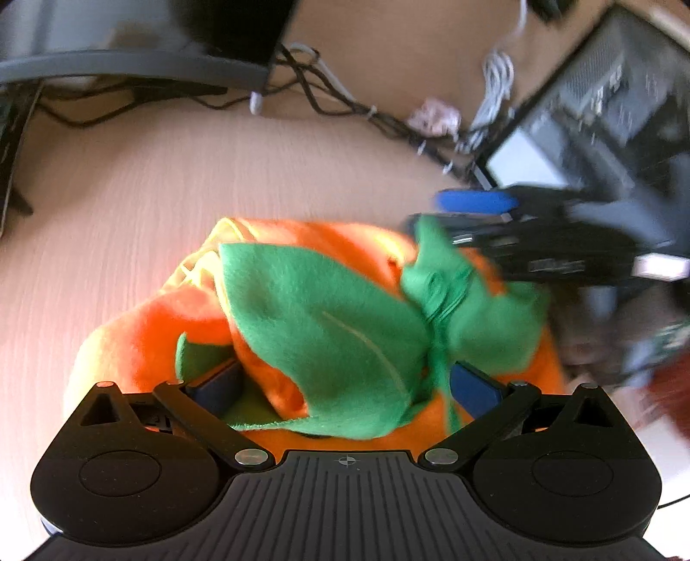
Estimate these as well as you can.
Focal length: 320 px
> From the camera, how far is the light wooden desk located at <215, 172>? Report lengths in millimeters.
Looks like 231 millimeters.
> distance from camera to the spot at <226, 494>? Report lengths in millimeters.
I'd say 46 millimeters.
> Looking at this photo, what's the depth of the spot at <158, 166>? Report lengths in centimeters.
Its depth is about 20.6 centimeters.
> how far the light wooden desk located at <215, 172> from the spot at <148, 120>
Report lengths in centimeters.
My estimate is 10.2 centimeters.
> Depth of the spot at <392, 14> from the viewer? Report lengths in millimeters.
274 millimeters from the camera.
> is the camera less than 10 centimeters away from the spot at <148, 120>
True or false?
false
